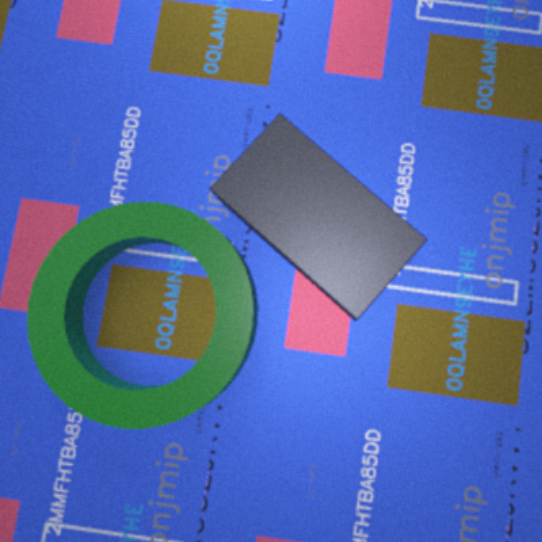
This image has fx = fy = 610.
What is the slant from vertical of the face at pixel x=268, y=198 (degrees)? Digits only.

90

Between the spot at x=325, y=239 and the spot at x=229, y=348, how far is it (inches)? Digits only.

2.8

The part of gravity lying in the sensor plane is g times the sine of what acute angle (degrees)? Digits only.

8

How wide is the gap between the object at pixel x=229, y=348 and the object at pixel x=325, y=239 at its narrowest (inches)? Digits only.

0.5

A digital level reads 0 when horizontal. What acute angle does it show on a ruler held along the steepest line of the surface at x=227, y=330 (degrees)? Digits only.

0

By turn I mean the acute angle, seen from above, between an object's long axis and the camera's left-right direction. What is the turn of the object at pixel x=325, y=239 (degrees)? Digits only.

42

